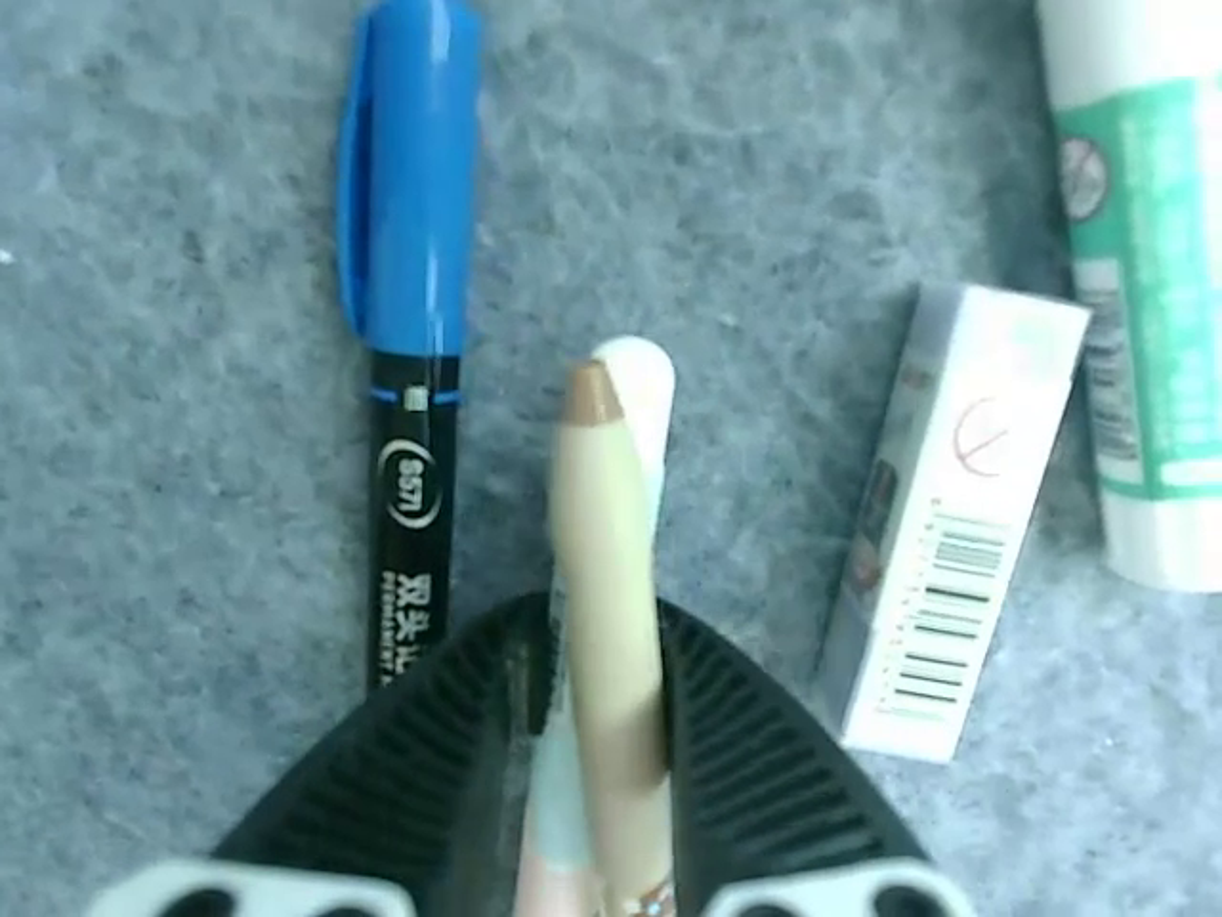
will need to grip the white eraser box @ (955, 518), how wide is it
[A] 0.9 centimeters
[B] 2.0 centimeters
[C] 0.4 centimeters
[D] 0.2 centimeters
B
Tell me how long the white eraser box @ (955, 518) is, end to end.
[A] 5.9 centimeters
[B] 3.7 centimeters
A
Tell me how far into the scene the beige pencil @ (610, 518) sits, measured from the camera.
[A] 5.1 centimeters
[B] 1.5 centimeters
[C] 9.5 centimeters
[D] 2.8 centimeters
C
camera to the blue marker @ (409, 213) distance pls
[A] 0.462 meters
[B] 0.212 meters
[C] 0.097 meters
C
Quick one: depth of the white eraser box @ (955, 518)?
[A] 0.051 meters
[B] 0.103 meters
B
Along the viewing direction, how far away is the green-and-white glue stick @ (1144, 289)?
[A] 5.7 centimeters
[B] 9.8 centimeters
B
